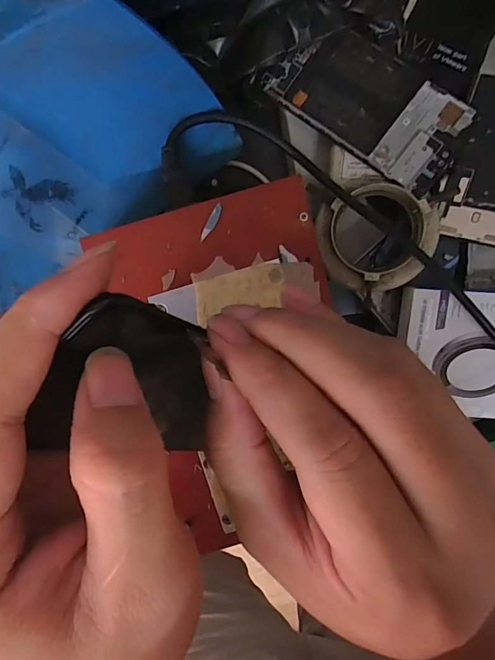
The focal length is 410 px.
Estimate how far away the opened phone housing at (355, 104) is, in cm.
31.2
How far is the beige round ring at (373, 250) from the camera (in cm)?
32.0
